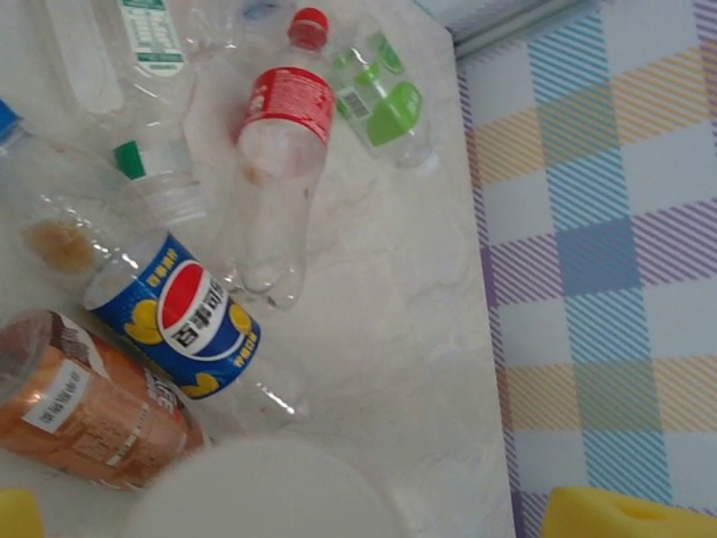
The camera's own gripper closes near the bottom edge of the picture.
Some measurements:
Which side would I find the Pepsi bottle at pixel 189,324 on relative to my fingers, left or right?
left
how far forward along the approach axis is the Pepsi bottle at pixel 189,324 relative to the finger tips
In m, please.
approx. 0.161 meters
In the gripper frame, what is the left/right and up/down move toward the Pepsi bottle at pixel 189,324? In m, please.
0.048 meters left, 0.042 meters down
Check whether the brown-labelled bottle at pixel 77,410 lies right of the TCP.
no
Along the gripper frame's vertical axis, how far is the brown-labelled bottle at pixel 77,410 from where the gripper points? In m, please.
0.049 meters down
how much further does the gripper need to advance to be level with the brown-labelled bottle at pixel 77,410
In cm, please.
approx. 10.0 centimeters
